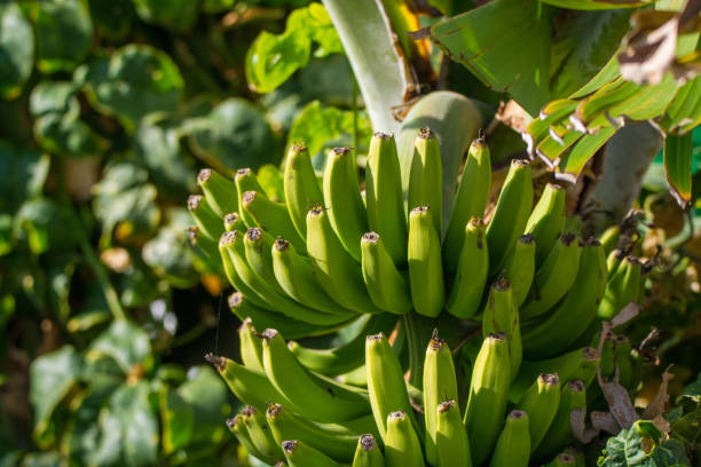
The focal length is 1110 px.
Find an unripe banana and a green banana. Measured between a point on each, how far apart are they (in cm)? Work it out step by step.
Unripe banana: pixel (467, 200), depth ≈ 102.7 cm
Green banana: pixel (386, 196), depth ≈ 101.1 cm
Gap across the image ≈ 7.6 cm
Depth gap = 102.7 − 101.1 = 1.6 cm
Distance = √(gap across the image² + depth gap²) = √(7.6² + 1.6²) = 7.8 cm
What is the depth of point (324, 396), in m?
1.070
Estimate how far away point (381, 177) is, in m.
1.003
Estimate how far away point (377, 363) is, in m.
0.974
